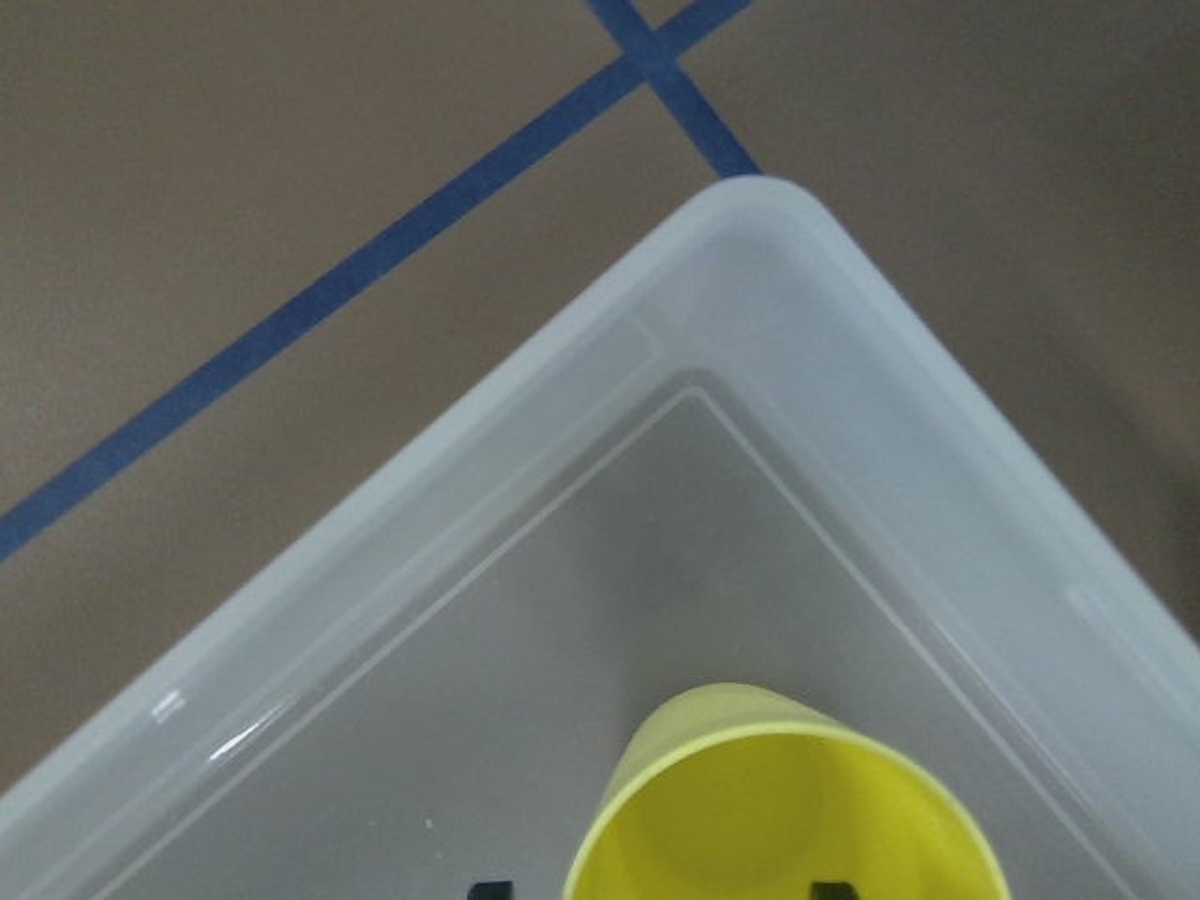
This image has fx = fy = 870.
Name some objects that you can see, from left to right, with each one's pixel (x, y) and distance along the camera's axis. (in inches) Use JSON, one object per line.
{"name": "yellow cup", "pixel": [726, 792], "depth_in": 8.7}
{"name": "translucent plastic bin", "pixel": [739, 454], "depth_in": 9.1}

